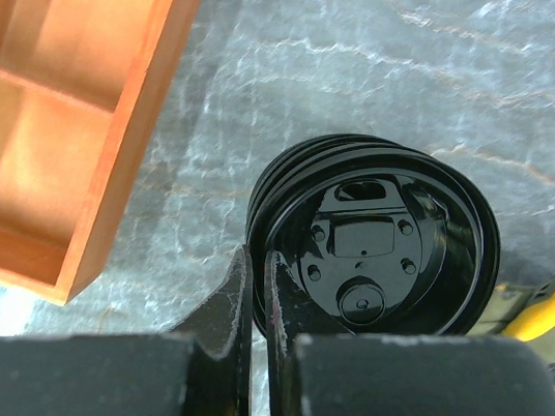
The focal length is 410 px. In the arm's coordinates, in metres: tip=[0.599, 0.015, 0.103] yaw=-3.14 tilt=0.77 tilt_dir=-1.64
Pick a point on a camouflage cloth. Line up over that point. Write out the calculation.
Camouflage cloth: pixel (554, 318)
Spot straight below the gripper: (251, 228)
Offset right in the image ≈ 0.142 m
Offset up in the image ≈ -0.038 m
Image right, in the arm's axes = (cos(yaw), sin(yaw)) = (cos(-3.14), sin(-3.14)) = (-1.000, -0.002)
Image up, in the arm's axes = (-sin(yaw), cos(yaw)) = (0.002, -1.000)
Move = offset right · image right + offset up · image up = 0.142 · (-1.000, -0.002) + (-0.038) · (0.002, -1.000) = (-0.142, 0.038) m
Target = tip + move = (0.599, 0.015) + (-0.142, 0.038) = (0.457, 0.053) m
Distance to move = √((-0.142)² + 0.038²) = 0.147 m
Lined up to begin with (within 0.02 m)? 0.147 ≥ 0.02, so no
